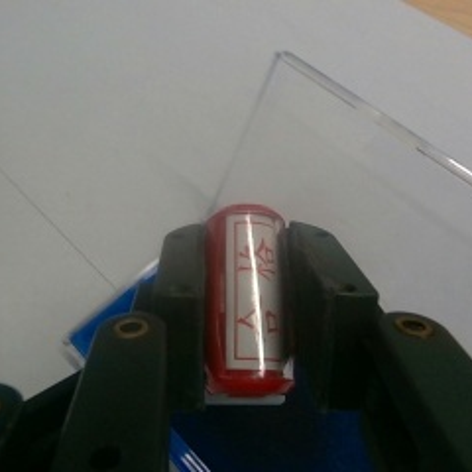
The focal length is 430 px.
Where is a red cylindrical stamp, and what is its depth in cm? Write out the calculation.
Location: (246, 356)
Opposite edges: (249, 205), (249, 396)
Apparent size = 396 - 205 = 191 px
True size: about 4.1 cm
Depth = focal length * true size / apparent size = 430 * 4.1 / 191 = 9.2 cm
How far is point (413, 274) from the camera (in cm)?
21.2
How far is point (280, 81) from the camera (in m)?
0.274
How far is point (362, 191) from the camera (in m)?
0.234
